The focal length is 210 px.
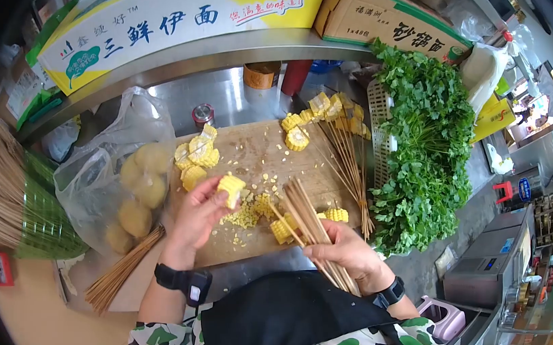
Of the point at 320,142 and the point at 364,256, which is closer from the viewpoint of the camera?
the point at 364,256

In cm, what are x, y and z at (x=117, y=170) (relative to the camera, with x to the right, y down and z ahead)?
(-43.2, -1.2, 44.4)

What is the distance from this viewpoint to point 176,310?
0.844ft

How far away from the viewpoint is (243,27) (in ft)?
0.98

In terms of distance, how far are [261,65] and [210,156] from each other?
0.36 m

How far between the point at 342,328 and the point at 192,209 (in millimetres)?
260

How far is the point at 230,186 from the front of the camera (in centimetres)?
31.8

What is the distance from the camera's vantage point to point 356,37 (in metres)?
0.33

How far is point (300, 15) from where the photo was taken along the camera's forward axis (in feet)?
1.00

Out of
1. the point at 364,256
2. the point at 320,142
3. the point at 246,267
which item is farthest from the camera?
the point at 320,142

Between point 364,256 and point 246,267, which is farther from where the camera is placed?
point 246,267

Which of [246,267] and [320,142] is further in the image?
[320,142]

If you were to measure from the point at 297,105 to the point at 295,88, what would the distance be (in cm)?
5.8

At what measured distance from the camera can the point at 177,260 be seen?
27.2cm

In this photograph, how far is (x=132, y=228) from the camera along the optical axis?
38.9cm

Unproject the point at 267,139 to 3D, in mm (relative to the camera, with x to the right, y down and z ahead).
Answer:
(-25, -88, 543)

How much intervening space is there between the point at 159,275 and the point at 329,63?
0.83m

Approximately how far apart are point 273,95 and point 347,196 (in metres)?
0.40

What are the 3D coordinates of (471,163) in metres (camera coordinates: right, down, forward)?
(1.245, -0.083, 0.897)

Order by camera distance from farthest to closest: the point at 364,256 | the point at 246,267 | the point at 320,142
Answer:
the point at 320,142 > the point at 246,267 > the point at 364,256

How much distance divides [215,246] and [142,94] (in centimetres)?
35.1

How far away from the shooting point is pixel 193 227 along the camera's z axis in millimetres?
290

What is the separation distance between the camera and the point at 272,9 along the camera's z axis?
0.28 meters
